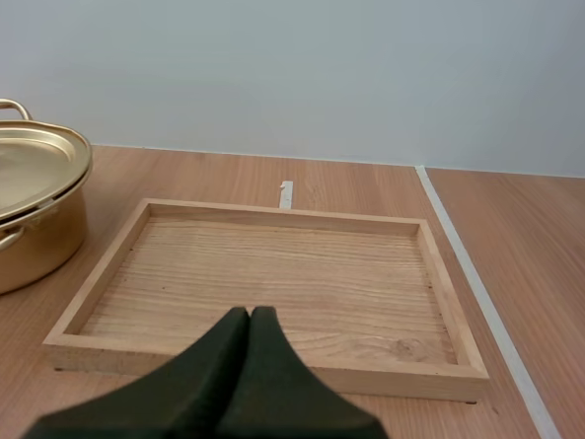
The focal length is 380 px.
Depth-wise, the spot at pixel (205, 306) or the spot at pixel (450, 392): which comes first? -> The spot at pixel (450, 392).
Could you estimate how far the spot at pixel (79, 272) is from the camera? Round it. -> 0.30 m.
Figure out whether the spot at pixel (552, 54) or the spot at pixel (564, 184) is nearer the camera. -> The spot at pixel (552, 54).
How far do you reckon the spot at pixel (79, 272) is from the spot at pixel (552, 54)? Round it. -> 0.51 m.
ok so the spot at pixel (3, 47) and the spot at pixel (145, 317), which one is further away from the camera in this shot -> The spot at pixel (3, 47).
